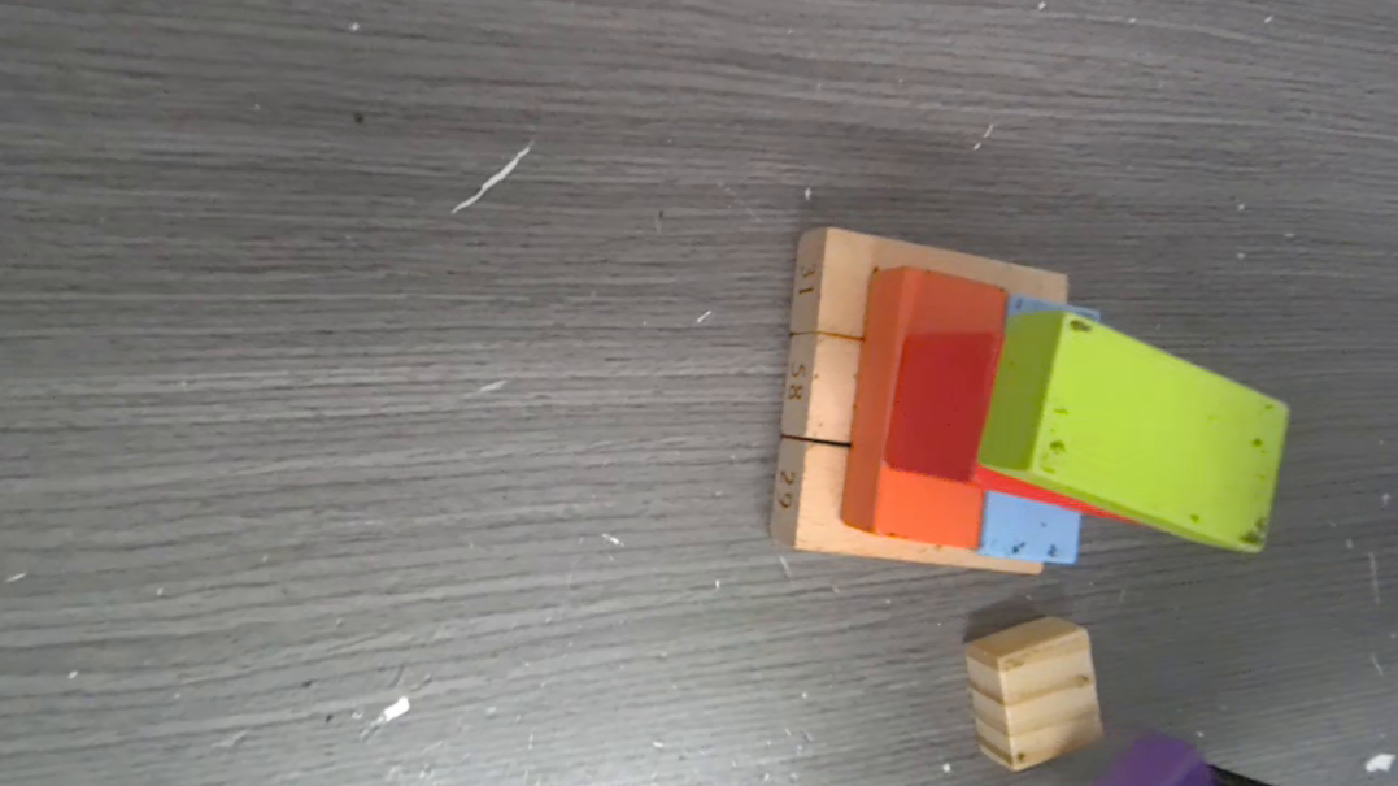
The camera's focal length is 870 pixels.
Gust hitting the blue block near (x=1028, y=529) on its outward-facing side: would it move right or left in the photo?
Left
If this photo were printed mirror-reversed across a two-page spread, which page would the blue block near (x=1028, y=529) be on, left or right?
Left
